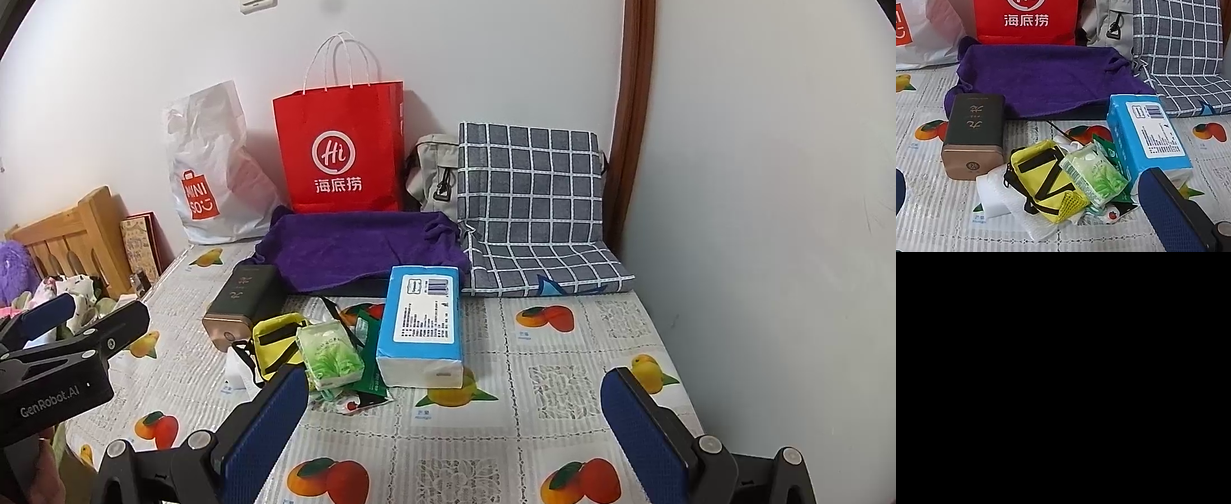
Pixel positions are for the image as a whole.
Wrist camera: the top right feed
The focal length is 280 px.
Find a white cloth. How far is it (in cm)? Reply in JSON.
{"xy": [1000, 194], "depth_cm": 31.3}
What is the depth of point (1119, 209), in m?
0.324
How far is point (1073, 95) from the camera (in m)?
0.521
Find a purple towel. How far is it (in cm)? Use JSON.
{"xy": [1050, 79], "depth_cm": 56.8}
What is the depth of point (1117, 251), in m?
0.282
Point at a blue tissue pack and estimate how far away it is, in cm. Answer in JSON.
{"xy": [1148, 133], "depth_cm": 36.5}
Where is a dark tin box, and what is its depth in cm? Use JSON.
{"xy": [975, 133], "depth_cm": 36.0}
